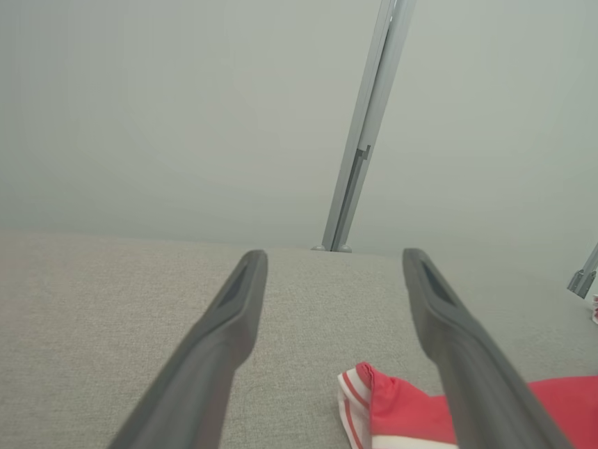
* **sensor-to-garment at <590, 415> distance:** 26cm
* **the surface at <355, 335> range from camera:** 32cm
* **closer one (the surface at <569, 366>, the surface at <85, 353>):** The surface at <85, 353>
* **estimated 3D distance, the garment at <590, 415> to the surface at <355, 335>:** 22cm
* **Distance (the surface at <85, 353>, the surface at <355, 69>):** 66cm
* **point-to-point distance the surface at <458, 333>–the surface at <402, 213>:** 82cm
